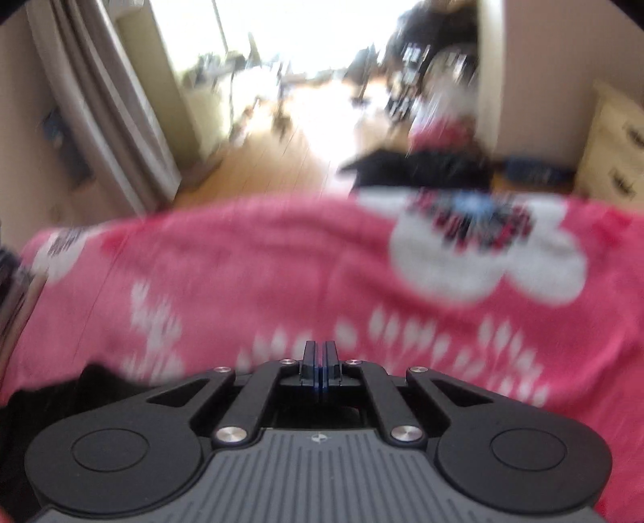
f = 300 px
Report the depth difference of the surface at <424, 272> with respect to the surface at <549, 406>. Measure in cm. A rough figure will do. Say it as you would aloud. Eight centimetres
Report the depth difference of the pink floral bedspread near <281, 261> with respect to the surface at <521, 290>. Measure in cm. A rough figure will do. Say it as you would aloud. Five centimetres
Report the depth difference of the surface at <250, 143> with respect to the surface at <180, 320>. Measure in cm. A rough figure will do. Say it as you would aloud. One hundred forty centimetres
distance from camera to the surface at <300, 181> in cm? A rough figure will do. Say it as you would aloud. One hundred twenty-five centimetres
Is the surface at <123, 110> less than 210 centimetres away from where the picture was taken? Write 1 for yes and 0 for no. 1
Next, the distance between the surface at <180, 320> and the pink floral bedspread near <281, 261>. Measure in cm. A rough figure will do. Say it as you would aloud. Nine centimetres
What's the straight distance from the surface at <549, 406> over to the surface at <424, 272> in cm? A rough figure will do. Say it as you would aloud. Thirteen centimetres
